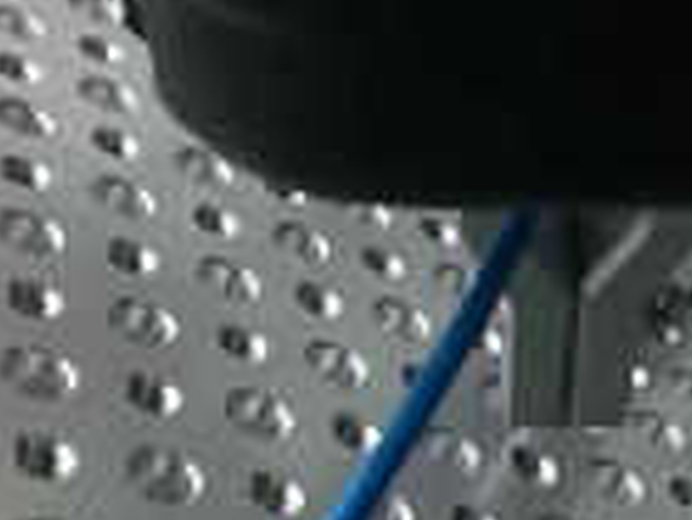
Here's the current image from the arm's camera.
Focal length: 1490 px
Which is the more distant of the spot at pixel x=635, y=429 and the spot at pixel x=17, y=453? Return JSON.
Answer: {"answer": "spot at pixel x=635, y=429"}
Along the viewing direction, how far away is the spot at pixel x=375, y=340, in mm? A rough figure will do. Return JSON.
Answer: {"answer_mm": 216}
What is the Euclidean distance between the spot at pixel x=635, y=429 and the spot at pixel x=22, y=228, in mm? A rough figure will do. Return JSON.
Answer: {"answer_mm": 96}
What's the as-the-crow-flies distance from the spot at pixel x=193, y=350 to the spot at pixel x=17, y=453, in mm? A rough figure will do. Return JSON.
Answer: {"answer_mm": 33}
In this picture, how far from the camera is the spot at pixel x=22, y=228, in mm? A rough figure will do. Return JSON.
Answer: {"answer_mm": 205}
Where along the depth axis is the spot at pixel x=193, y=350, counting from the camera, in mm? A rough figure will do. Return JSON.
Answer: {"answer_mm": 196}
